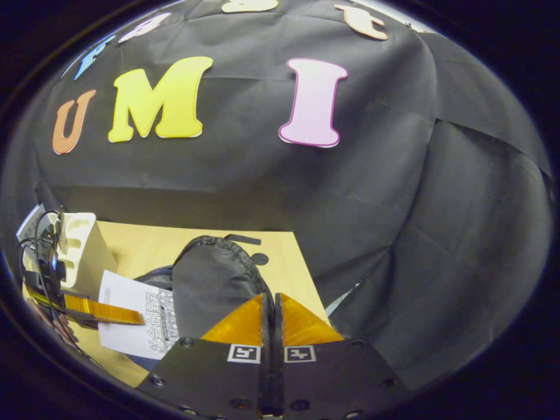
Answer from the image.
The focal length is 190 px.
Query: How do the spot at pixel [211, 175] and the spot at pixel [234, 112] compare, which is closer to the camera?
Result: spot at pixel [234, 112]
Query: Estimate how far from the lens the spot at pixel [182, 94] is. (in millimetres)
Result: 398
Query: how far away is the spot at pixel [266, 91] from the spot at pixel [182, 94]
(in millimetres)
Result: 238
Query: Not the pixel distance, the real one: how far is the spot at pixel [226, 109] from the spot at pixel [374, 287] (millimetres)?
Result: 963
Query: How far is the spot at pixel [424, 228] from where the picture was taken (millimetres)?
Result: 553
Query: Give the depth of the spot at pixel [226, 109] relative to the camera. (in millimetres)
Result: 444
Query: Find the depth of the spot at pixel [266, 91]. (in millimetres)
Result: 427
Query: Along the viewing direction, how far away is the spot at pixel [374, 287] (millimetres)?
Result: 740
